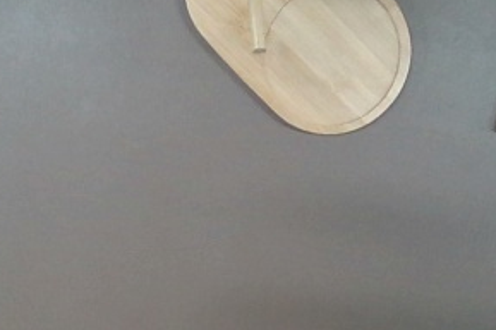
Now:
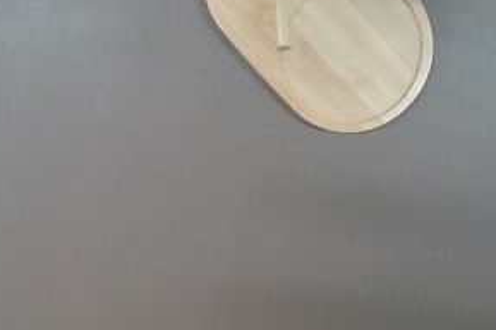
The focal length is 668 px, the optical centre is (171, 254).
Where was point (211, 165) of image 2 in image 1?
[197, 169]
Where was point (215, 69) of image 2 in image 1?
[198, 75]
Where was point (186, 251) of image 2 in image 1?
[174, 255]
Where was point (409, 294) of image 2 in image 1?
[395, 293]
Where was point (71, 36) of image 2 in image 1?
[56, 46]
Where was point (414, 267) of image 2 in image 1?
[399, 265]
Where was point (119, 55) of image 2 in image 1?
[103, 64]
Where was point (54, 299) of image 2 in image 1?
[44, 305]
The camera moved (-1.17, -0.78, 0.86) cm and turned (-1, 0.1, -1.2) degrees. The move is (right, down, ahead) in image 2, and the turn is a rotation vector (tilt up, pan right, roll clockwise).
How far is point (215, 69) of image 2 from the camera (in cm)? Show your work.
Match in image 1: (198, 75)
Lens distortion: small
With the camera's turn undone = (198, 75) rotated by (1, -0.1, 1.2) degrees = (201, 63)
Shift in x = 201 - 215 = -14 px
Pixels from centre = 201 - 171 = 30 px
Depth = (focal length * move right - pixels from centre * move ahead) / shift = (668 * (-1.17) - 30 * 0.86) / (-14) = (-781.56 - 25.8) / (-14) = -807.36 / (-14) = 57.7 cm
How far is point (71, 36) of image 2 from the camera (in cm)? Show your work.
Match in image 1: (56, 46)
Lens distortion: small
With the camera's turn undone = (56, 46) rotated by (1, -0.1, 1.2) degrees = (59, 31)
Shift in x = 59 - 71 = -12 px
Pixels from centre = 59 - 171 = -112 px
Depth = (focal length * move right - pixels from centre * move ahead) / shift = (668 * (-1.17) - (-112) * 0.86) / (-12) = (-781.56 - (-96.32)) / (-12) = -685.24 / (-12) = 57.1 cm
